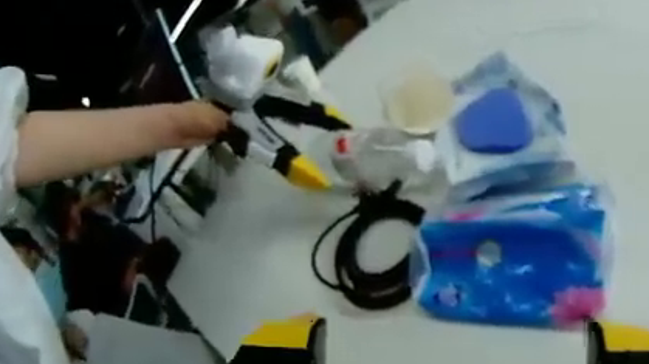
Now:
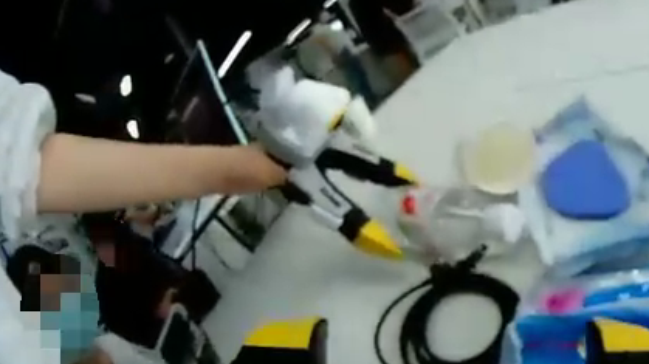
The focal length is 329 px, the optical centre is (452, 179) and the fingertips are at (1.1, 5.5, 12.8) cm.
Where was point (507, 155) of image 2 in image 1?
[429, 102]
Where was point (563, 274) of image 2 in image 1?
[464, 196]
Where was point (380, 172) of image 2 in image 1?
[311, 114]
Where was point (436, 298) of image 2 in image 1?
[364, 224]
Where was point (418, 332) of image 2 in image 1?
[350, 253]
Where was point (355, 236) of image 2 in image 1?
[288, 170]
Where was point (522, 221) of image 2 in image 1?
[435, 154]
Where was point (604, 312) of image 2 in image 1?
[495, 223]
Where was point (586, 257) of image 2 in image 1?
[484, 181]
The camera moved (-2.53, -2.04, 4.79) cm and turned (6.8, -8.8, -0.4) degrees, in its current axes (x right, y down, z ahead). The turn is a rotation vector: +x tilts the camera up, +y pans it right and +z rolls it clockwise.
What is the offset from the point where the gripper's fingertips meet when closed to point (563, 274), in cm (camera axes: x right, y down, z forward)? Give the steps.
In image 1: (464, 196)
Lens distortion: too large to triangulate
Depth by eye ≈ 21.2 cm
Right of the camera ≈ 7.6 cm
Down from the camera ≈ 6.6 cm
From the fingertips = (right, down, depth) - fingertips = (7.6, 6.6, 21.2) - (1.1, 5.5, 12.8) = (6.5, 1.1, 8.4) cm
Between the fingers? no
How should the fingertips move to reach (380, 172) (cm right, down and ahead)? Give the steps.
In image 1: (311, 114)
Lens distortion: too large to triangulate
Depth by eye ≈ 34.7 cm
Right of the camera ≈ -7.8 cm
Down from the camera ≈ -0.7 cm
From the fingertips = (right, down, depth) - fingertips = (-7.8, -0.7, 34.7) - (1.1, 5.5, 12.8) = (-8.9, -6.2, 21.9) cm
Between the fingers? no
